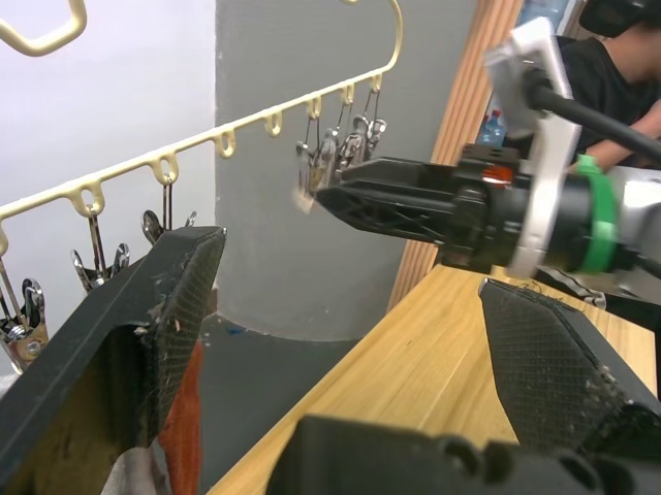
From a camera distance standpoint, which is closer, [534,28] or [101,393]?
[101,393]

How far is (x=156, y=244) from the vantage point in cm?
8.0

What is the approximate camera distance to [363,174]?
7.81 inches

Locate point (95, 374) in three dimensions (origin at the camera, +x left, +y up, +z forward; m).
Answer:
(0.035, -0.019, 0.060)

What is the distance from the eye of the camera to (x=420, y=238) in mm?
193

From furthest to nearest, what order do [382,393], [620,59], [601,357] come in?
[620,59] → [382,393] → [601,357]

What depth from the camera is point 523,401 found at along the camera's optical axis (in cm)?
8.5

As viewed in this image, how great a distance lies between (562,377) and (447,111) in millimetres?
471

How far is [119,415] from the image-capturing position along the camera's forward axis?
0.07m

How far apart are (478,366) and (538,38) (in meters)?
0.32

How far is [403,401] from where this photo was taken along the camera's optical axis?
0.37m

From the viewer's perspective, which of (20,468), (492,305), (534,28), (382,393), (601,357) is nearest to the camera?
(20,468)

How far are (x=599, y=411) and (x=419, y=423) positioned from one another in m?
0.31

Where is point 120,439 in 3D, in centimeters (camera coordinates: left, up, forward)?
(3.5, -3.2, 6.8)

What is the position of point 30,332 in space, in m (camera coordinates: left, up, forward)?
(0.103, -0.029, 0.138)

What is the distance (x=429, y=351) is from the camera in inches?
16.37

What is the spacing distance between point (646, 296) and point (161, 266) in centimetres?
20.5

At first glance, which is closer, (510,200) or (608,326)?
(510,200)

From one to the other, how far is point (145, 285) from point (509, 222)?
15.7 cm

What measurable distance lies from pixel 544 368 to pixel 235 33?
1026 mm

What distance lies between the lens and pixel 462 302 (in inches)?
18.92

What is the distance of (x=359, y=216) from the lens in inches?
7.69

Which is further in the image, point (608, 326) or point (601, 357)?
point (608, 326)
